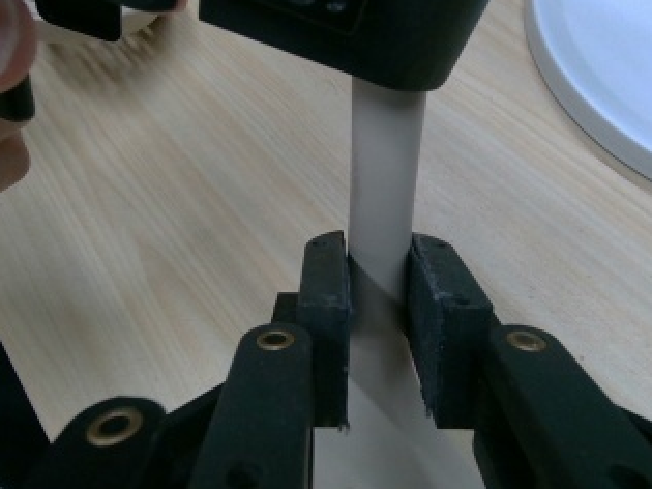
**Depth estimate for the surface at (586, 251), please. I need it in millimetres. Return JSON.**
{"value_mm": 162}

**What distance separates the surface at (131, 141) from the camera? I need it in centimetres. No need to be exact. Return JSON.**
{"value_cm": 21}

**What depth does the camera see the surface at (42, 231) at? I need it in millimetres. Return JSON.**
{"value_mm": 203}

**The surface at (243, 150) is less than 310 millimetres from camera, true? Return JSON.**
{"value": true}

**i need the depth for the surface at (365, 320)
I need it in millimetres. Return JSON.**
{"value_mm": 99}

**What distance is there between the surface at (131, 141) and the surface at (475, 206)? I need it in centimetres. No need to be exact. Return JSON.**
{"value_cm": 16}

